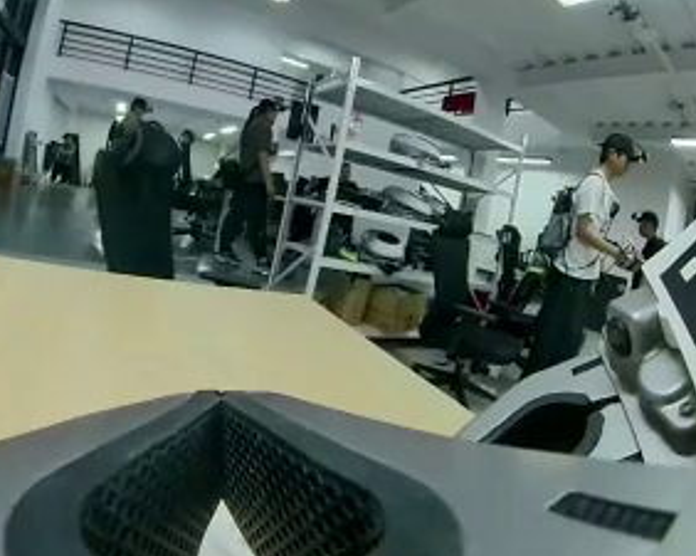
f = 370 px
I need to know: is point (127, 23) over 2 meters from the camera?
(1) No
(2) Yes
(2) Yes
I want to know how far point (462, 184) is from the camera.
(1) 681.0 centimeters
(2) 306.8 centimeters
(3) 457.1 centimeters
(2) 306.8 centimeters
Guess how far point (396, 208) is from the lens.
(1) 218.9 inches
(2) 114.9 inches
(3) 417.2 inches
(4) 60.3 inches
(2) 114.9 inches
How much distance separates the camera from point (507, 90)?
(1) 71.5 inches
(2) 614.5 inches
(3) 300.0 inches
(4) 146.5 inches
(4) 146.5 inches
